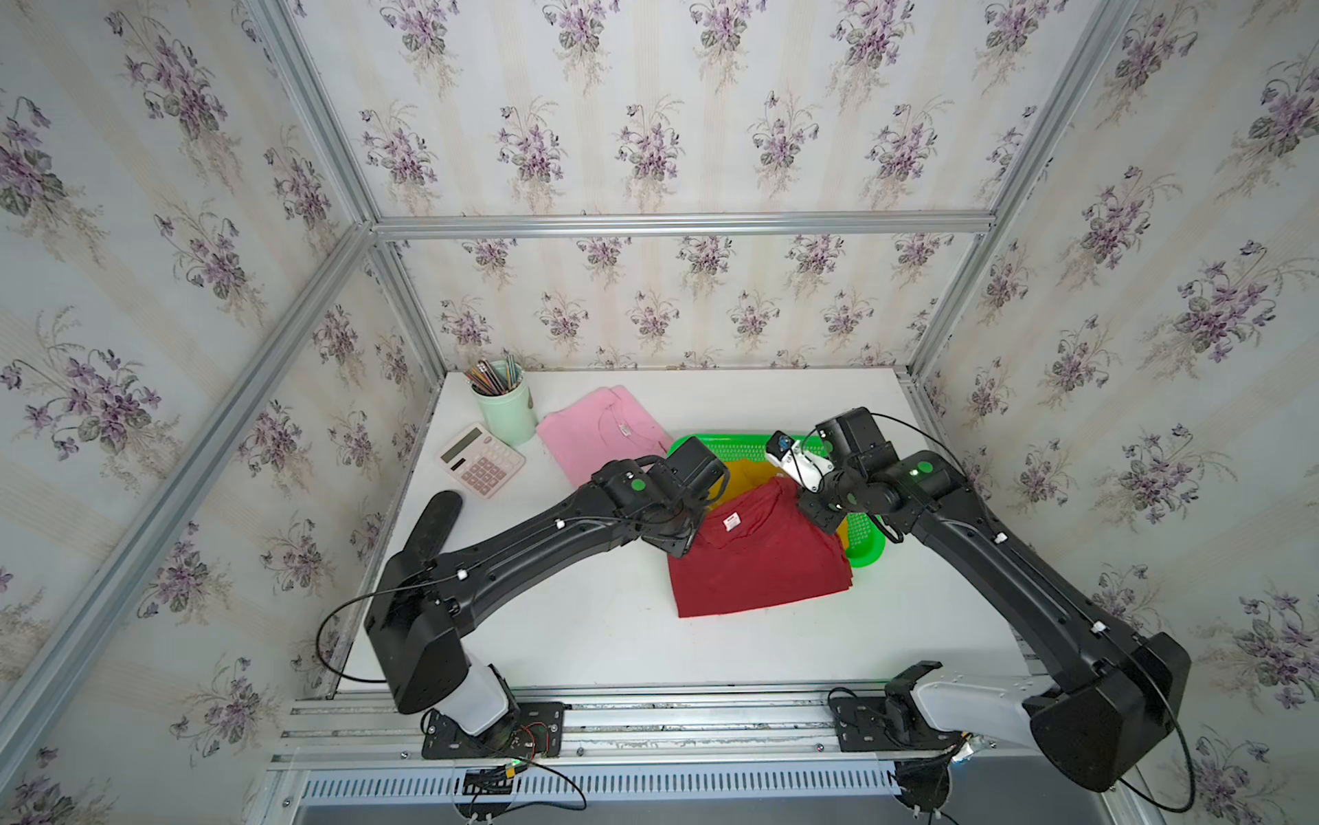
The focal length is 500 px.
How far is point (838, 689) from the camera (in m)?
0.76
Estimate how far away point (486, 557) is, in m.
0.45
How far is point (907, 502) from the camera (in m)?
0.52
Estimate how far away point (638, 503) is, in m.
0.53
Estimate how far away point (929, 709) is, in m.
0.62
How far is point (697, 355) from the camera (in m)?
1.25
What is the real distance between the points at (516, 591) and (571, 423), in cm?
66.0
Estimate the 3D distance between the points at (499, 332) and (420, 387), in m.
0.23
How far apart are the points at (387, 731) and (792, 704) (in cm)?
61.9
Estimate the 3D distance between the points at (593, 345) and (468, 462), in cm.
40.4
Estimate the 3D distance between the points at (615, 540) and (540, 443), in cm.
61.6
